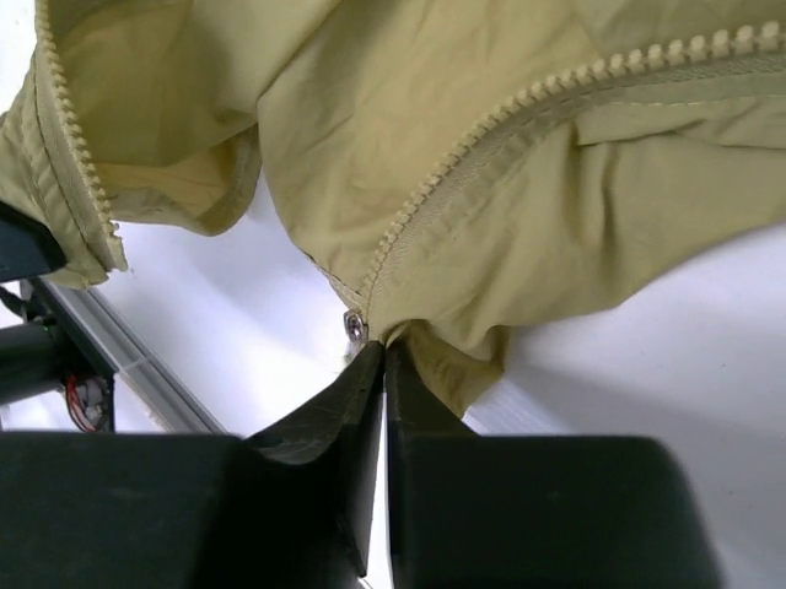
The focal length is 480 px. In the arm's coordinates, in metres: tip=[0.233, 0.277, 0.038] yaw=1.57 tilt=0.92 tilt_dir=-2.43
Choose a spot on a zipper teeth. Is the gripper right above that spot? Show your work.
Zipper teeth: at (768, 39)
Going straight down, the gripper lands at: (431, 335)
Error right in the image: about 0.085 m
Error up in the image: about 0.078 m
Image right, in the arm's axes = (cos(yaw), sin(yaw)) = (cos(1.57), sin(1.57)) = (0.001, 1.000)
Image up, in the arm's axes = (-sin(yaw), cos(yaw)) = (-1.000, 0.001)
Move = error right * image right + error up * image up = 0.085 * (0.001, 1.000) + 0.078 * (-1.000, 0.001) = (-0.078, 0.085) m
Goal = tip + move = (0.233, 0.277) + (-0.078, 0.085) = (0.155, 0.362) m
Distance to move = sqrt((-0.078)^2 + 0.085^2) = 0.115 m
Lined up (within 0.02 m)? 0.115 >= 0.02, so no
